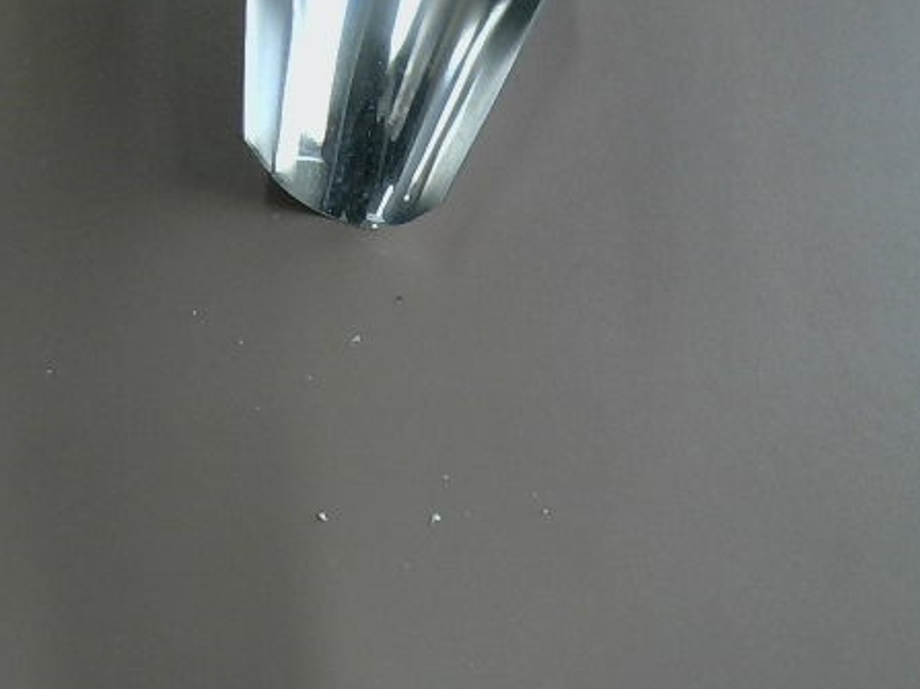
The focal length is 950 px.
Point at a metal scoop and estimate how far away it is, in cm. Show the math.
Pixel: (385, 70)
Edges: (243, 87), (503, 87)
Apparent size = 503 - 243 = 260 px
True size: about 8.5 cm
Depth = focal length * true size / apparent size = 950 * 8.5 / 260 = 31.1 cm
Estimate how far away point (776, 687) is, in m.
0.336
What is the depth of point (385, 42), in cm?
30.4
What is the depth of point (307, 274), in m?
0.329
